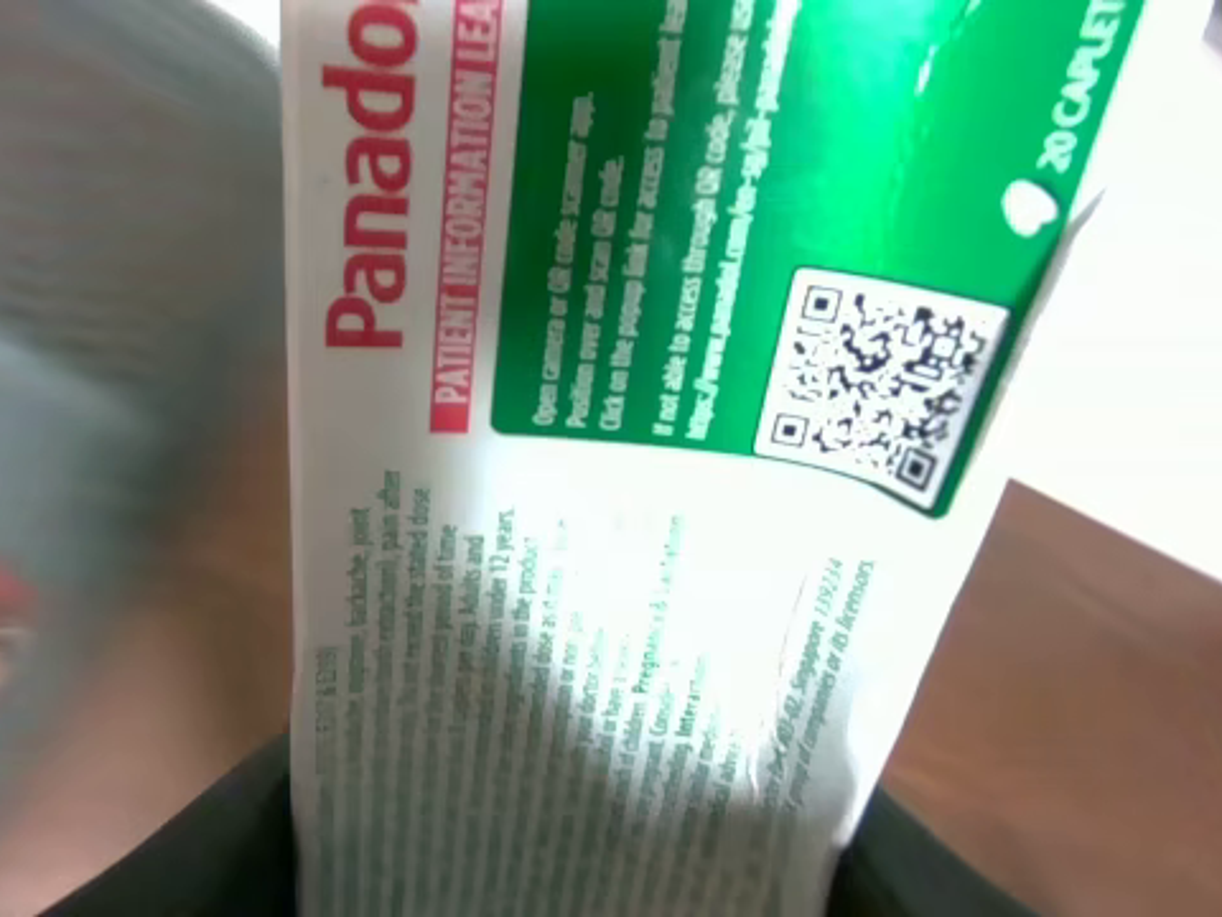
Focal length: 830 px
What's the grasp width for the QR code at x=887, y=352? approximately 1.4 cm
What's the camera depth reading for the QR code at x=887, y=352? approximately 5.5 cm
